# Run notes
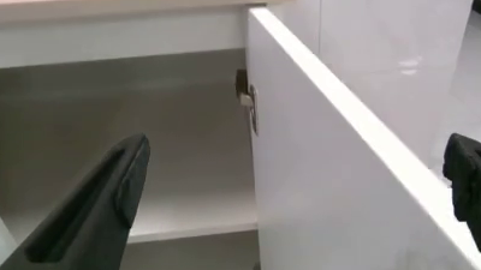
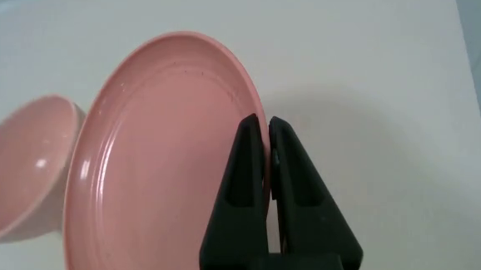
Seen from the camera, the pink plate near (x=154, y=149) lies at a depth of 0.17 metres.
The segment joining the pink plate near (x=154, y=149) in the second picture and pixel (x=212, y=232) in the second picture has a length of 0.11 metres.
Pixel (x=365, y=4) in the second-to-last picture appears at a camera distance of 0.97 metres.
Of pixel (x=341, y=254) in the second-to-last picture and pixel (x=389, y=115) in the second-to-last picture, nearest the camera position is pixel (x=341, y=254) in the second-to-last picture.
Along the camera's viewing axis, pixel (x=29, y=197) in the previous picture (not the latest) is 0.69 metres out.
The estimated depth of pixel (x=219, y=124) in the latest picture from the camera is 0.14 metres.
